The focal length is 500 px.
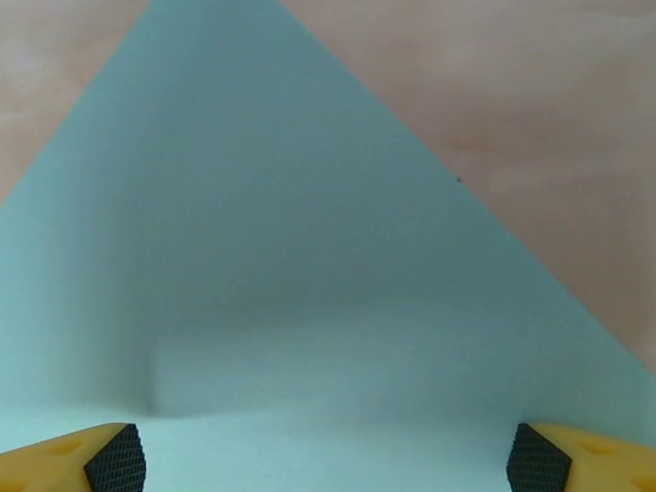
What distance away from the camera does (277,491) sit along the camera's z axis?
0.332 ft

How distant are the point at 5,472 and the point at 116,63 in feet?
0.23

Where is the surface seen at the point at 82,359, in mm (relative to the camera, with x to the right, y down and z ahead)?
(-51, 23, 101)

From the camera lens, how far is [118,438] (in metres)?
0.09

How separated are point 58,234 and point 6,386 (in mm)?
37

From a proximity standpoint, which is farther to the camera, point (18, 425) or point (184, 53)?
point (18, 425)

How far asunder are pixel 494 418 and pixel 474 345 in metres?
0.01

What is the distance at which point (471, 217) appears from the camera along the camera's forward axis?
0.279 ft

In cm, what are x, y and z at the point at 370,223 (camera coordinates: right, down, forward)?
(0.8, -0.4, 8.8)

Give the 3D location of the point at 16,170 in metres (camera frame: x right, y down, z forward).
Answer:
(-0.060, -0.015, 0.095)

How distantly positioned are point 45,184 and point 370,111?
0.06m

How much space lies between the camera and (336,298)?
0.299 ft

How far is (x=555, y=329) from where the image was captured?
87 millimetres

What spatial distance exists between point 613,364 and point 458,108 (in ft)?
0.17

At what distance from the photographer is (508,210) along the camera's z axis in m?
0.08

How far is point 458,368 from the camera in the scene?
91mm

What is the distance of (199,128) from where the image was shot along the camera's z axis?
0.09 metres

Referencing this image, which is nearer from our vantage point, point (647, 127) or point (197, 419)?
point (647, 127)

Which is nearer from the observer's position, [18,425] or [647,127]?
[647,127]

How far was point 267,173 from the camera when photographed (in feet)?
0.29
